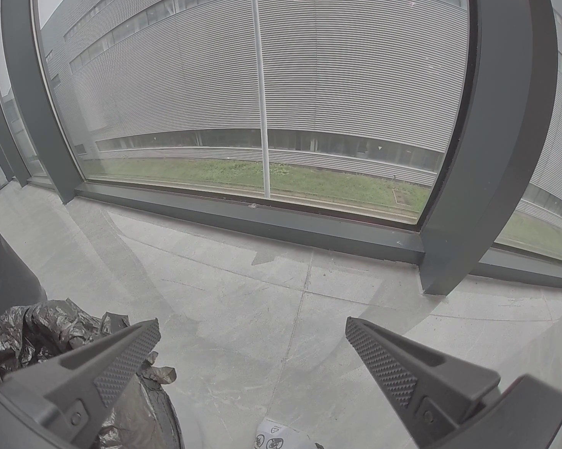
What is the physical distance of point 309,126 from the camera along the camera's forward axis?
40.1 centimetres

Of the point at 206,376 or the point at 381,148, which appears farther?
the point at 381,148

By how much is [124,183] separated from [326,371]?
2.906 ft

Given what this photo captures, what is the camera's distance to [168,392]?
228mm

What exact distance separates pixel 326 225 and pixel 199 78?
45.6 cm

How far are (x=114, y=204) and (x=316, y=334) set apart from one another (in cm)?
82.0

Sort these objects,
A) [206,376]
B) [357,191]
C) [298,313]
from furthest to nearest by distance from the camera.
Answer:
[357,191] → [298,313] → [206,376]

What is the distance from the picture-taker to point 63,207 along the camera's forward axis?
0.62m

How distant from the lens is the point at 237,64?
0.34 metres

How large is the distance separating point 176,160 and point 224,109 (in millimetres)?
233

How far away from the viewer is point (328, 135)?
404 millimetres

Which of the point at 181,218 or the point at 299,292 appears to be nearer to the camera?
the point at 299,292

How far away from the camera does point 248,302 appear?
37.0cm

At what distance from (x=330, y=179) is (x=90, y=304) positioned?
2.102 ft

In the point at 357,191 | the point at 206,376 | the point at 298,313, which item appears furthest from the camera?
the point at 357,191

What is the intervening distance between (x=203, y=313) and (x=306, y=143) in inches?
16.22

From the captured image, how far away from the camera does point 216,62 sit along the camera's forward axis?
346 mm

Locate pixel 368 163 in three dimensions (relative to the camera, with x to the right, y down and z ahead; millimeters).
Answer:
(192, -131, 416)

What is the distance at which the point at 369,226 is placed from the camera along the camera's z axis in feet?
1.53

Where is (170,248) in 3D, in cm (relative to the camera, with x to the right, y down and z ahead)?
(-28.4, 6.3, 46.7)

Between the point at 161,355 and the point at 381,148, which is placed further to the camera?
the point at 381,148

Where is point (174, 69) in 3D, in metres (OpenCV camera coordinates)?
(-0.244, -0.382, 0.365)

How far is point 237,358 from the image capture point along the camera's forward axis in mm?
288
